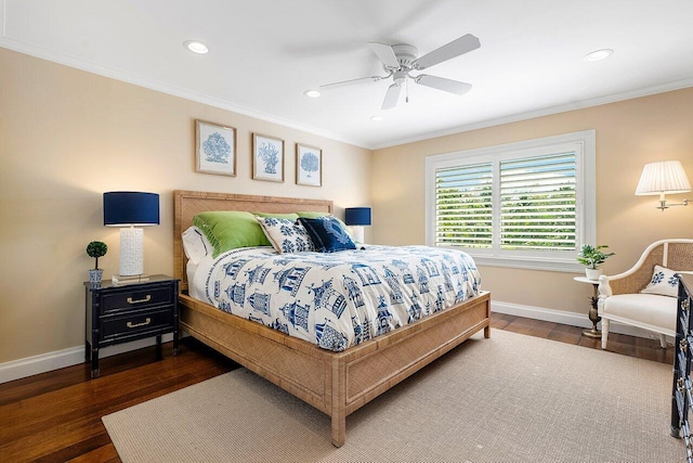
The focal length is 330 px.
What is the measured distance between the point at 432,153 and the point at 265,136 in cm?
240

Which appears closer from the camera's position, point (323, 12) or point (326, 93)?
point (323, 12)

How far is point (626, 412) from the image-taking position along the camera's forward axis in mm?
1977

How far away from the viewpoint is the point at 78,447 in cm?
168

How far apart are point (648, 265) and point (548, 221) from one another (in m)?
1.01

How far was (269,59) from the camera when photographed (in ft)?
8.85

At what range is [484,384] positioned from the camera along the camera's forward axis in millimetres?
2344

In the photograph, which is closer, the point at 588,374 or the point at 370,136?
the point at 588,374

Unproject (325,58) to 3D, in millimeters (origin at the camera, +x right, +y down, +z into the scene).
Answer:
(-171, -1407, 2680)

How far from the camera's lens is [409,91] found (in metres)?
3.36

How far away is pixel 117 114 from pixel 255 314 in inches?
87.5

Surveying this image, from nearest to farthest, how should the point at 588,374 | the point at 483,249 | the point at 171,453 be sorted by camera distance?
the point at 171,453 < the point at 588,374 < the point at 483,249

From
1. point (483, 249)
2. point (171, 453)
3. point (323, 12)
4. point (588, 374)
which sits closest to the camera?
point (171, 453)

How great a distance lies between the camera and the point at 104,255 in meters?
2.82

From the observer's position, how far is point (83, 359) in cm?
274

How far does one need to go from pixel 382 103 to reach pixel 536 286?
9.27 ft

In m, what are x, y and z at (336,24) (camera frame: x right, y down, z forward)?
(-0.07, -1.40, 2.23)

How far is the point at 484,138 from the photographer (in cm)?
436

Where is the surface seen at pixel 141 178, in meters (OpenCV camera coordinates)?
(-1.90, -0.49, 3.05)

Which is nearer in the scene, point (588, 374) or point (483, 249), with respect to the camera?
point (588, 374)

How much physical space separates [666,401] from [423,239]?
3.15m

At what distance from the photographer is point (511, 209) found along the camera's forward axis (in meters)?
4.14

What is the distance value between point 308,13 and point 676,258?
369 cm
